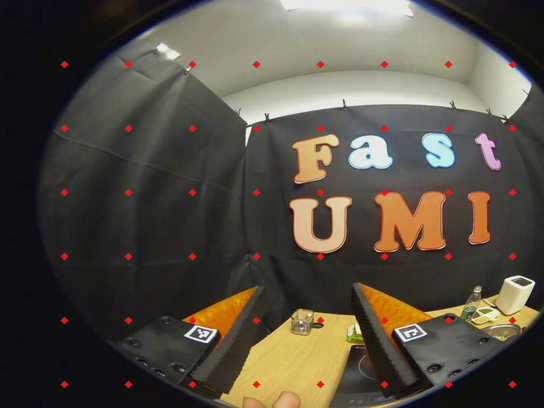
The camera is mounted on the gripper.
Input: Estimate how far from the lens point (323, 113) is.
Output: approx. 99 centimetres
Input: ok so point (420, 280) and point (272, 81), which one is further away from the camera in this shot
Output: point (272, 81)
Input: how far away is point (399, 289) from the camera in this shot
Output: approx. 59 centimetres
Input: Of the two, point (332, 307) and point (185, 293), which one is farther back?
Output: point (332, 307)
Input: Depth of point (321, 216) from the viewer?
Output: approx. 85 centimetres
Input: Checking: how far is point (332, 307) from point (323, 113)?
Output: approx. 128 centimetres
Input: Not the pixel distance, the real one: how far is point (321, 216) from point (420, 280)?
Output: approx. 62 centimetres
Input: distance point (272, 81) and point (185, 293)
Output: approx. 292 centimetres
